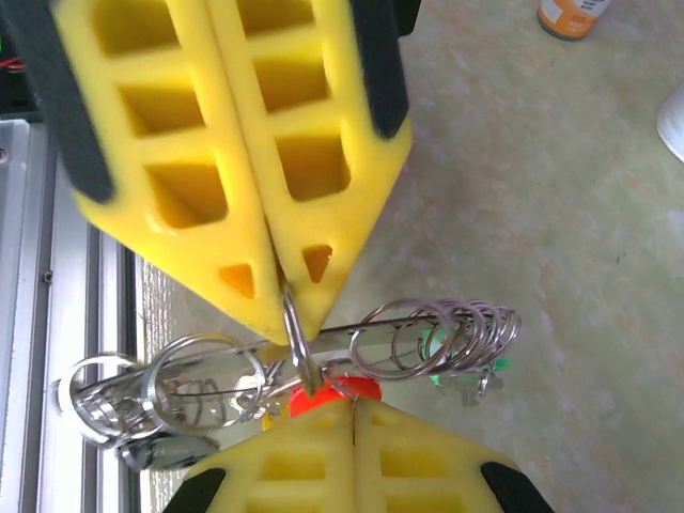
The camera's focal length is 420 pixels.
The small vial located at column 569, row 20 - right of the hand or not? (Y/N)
Y.

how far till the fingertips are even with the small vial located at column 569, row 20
Approximately 353 mm.

